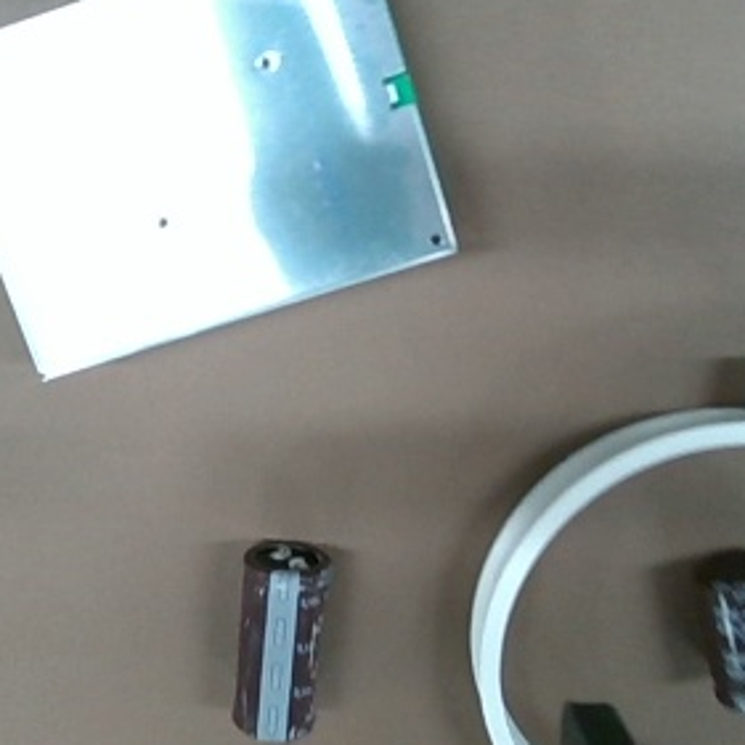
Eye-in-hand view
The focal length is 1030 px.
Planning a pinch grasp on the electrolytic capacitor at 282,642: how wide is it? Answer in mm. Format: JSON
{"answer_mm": 26}
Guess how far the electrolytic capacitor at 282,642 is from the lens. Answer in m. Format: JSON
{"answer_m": 0.336}
